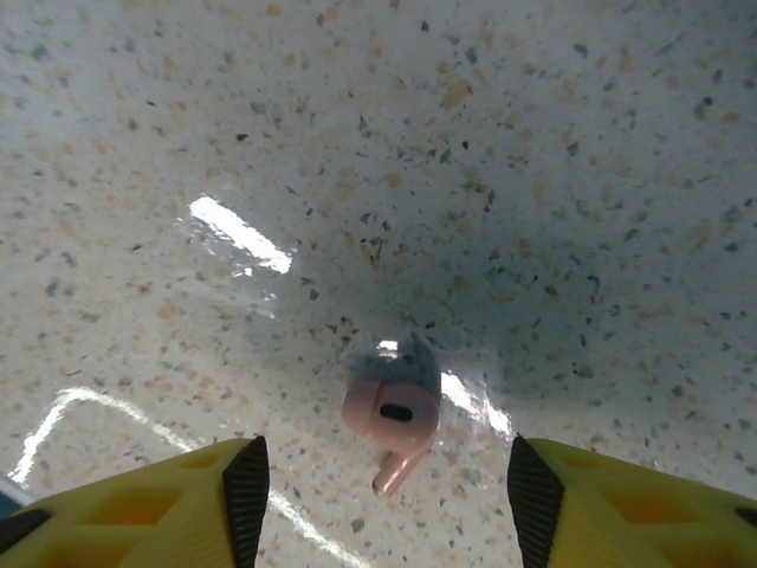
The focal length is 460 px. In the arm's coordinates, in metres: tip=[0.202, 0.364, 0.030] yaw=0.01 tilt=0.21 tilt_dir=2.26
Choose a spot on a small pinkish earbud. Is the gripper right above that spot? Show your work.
Small pinkish earbud: pixel (398, 414)
Spot straight below the gripper: (391, 439)
Gap right in the picture ~ 0.001 m
Gap up in the picture ~ 0.006 m
Picture right, in the arm's axes = (cos(yaw), sin(yaw)) = (cos(0.01), sin(0.01)) = (1.000, 0.010)
Picture up, in the arm's axes = (-sin(yaw), cos(yaw)) = (-0.010, 1.000)
Move = gap right * picture right + gap up * picture up = 0.001 * (1.000, 0.010) + 0.006 * (-0.010, 1.000) = (0.001, 0.006) m
Goal = tip + move = (0.202, 0.364) + (0.001, 0.006) = (0.203, 0.370) m
Distance to move = sqrt(0.001**2 + 0.006**2) = 0.006 m
Lined up (within 0.02 m)? 0.006 < 0.02, so yes
